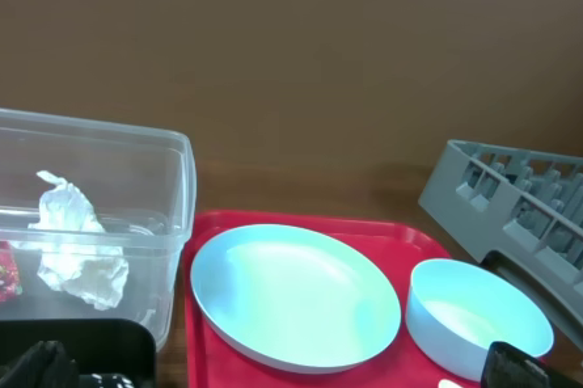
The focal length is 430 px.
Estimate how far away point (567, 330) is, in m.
0.417
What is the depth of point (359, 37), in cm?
57.8
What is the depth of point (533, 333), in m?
0.354
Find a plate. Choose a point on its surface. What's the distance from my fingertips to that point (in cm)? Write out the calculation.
Where the fingertips would meet: pixel (275, 364), depth ≈ 9.5 cm
Plate: pixel (298, 299), depth ≈ 38.4 cm
Ahead = object depth − fingertip depth = 38.4 − 9.5 = 28.9 cm
Right of the fingertips ≈ 1.7 cm
Down from the fingertips ≈ 4.4 cm
Straight-line distance = √(ahead² + right² + down²) = √(28.9² + 1.7² + 4.4²) = 29.3 cm
